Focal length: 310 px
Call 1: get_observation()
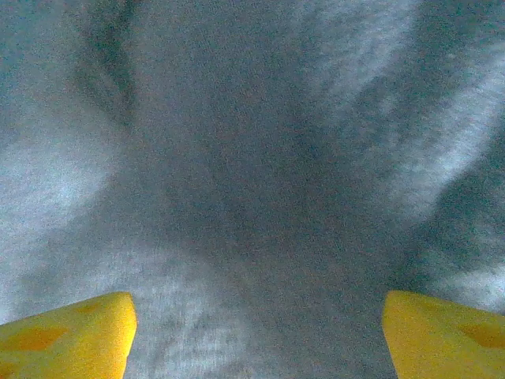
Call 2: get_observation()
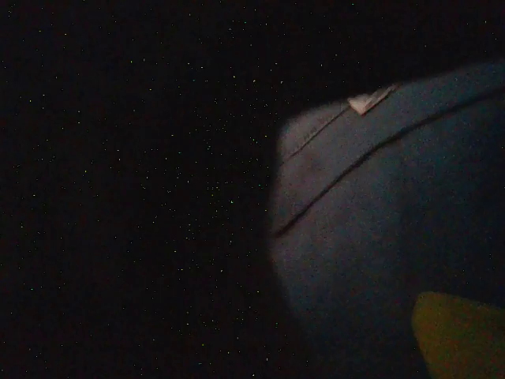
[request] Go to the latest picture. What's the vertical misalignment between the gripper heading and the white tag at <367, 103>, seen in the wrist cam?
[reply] up 4.9 centimeters
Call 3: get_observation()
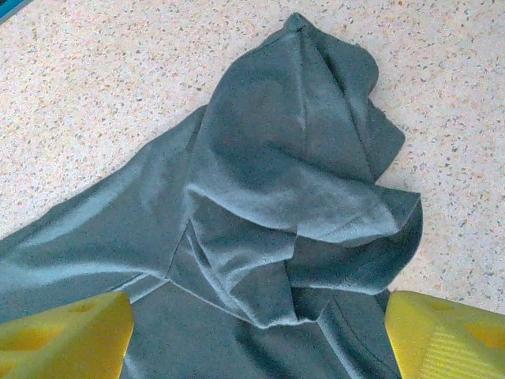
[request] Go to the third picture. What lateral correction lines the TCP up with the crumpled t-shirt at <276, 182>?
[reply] right 1.3 centimeters
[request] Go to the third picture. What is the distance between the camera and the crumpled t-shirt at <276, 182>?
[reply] 20.7 centimeters
